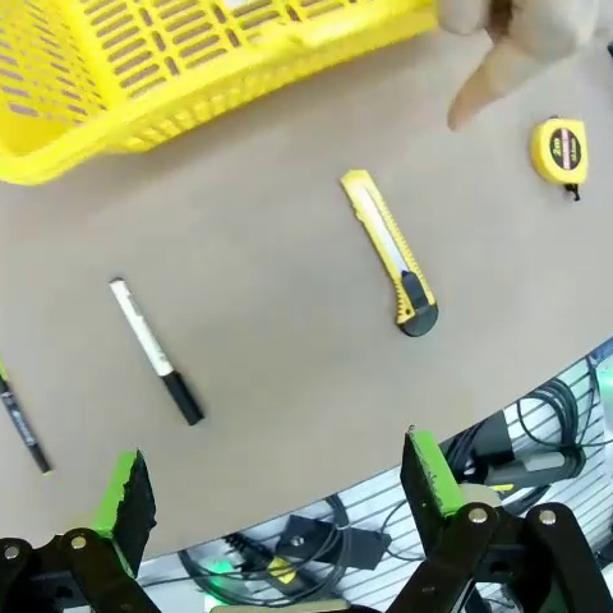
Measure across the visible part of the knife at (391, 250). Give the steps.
Actual span ~ 14.2 cm
Endpoints: (359, 170), (424, 333)
Span in pixels = sqrt((424 - 359)**2 + (333 - 170)**2) = 175 px
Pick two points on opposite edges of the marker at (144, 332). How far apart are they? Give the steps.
Actual span ~ 13.6 cm
Endpoints: (112, 280), (198, 422)
Span in pixels = sqrt((198 - 112)**2 + (422 - 280)**2) = 166 px
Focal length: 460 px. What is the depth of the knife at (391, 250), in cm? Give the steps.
Distance from the camera = focal length * actual span / span in pixels = 460 * 14.2 / 175 = 37.3 cm
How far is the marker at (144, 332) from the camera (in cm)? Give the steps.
Distance from the camera = focal length * actual span / span in pixels = 460 * 13.6 / 166 = 37.7 cm
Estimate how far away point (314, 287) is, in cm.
36.7
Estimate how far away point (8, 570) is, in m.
0.08
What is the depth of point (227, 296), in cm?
36.8
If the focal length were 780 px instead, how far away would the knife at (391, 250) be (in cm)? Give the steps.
Distance from the camera = focal length * actual span / span in pixels = 780 * 14.2 / 175 = 63.3 cm
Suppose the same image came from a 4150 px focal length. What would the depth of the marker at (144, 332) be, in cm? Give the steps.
Distance from the camera = focal length * actual span / span in pixels = 4150 * 13.6 / 166 = 340.0 cm
